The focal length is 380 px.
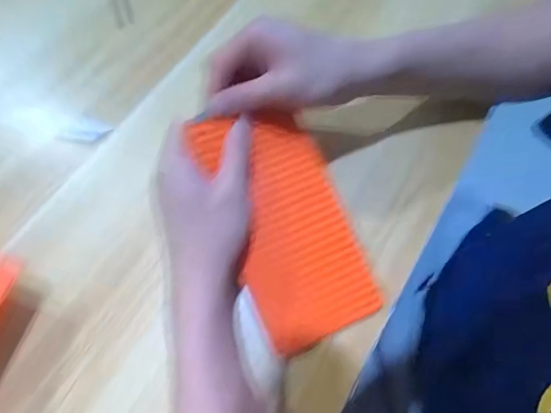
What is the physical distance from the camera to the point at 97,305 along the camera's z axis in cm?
30.4

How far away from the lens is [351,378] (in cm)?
29.5

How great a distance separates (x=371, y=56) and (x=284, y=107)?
7.9cm

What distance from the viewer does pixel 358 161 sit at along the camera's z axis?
0.36 meters

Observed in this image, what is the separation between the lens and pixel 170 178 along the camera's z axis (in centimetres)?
27.0

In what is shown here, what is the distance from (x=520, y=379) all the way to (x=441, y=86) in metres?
0.27

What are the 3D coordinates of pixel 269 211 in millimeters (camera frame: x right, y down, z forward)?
(-5, 4, 300)

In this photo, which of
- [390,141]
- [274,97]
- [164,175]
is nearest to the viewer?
[164,175]

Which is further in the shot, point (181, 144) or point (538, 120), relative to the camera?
point (538, 120)

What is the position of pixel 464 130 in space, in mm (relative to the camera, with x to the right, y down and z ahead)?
(194, -79, 387)

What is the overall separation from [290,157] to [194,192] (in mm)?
88

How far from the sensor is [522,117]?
389 mm

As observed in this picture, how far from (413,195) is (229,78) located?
0.682 feet

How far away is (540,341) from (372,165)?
213 millimetres

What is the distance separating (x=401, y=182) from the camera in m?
0.37

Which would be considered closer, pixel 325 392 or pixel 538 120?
pixel 325 392

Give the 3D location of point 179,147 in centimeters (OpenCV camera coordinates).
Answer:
(-7.0, -4.3, 27.4)

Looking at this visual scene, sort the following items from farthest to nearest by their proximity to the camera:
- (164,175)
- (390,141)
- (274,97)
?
(390,141) > (274,97) > (164,175)

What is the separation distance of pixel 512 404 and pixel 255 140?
32.2 centimetres

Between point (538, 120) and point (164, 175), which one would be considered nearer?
point (164, 175)

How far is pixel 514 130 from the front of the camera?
395 millimetres

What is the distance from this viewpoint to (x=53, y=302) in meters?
0.30

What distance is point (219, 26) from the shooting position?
0.48m
